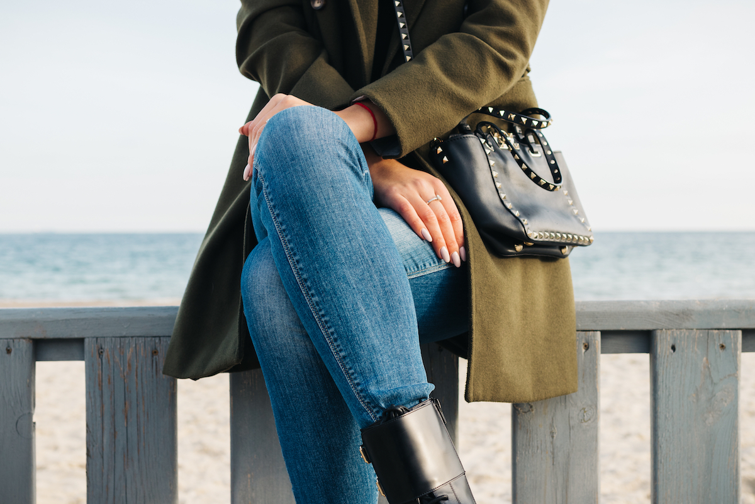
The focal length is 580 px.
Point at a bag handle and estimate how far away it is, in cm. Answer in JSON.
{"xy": [521, 161], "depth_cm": 71.5}
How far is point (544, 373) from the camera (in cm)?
70.3
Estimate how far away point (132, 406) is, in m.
0.774
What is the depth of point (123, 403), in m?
0.775
